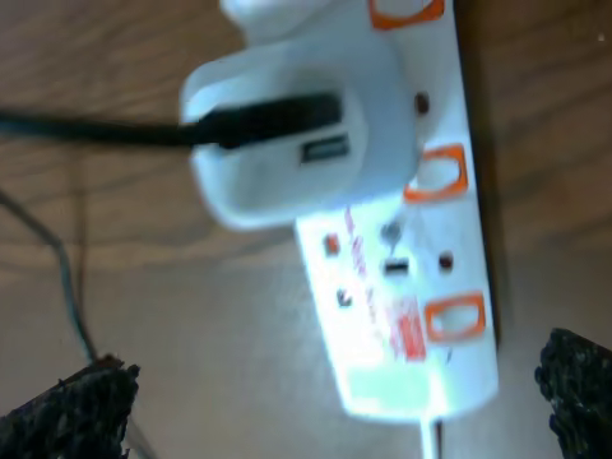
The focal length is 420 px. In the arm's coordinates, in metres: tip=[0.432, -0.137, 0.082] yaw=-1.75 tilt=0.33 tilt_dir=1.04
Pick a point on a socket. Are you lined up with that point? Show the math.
Socket: pixel (404, 267)
Spot straight below the gripper: (370, 272)
Offset right in the image ≈ 0.013 m
Offset up in the image ≈ 0.003 m
Image right, in the arm's axes = (cos(yaw), sin(yaw)) = (cos(-1.75), sin(-1.75)) = (-0.178, -0.984)
Image up, in the arm's axes = (-sin(yaw), cos(yaw)) = (0.984, -0.178)
Move = offset right × image right + offset up × image up = 0.013 × (-0.178, -0.984) + 0.003 × (0.984, -0.178) = (0.001, -0.013) m
Target = tip + move = (0.432, -0.137) + (0.001, -0.013) = (0.433, -0.150) m
Length of the move = √(0.001² + (-0.013)²) = 0.013 m
Lined up (within 0.02 m)? 0.013 < 0.02, so yes
